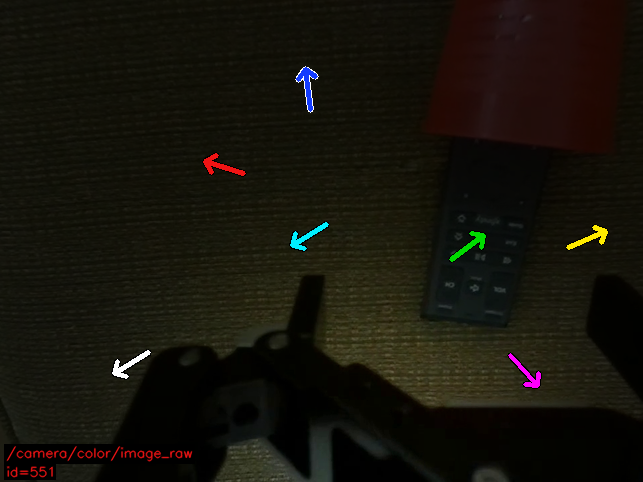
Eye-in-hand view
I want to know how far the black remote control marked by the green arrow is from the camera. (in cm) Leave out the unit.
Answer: 22.8
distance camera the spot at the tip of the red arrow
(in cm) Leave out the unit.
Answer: 25.5
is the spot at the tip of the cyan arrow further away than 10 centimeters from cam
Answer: yes
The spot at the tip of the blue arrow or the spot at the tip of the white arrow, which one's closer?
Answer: spot at the tip of the blue arrow
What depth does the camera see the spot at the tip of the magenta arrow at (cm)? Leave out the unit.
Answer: 26.4
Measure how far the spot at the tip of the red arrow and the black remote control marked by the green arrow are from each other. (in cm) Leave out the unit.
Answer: 14.3
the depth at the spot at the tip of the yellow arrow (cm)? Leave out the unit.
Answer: 23.4
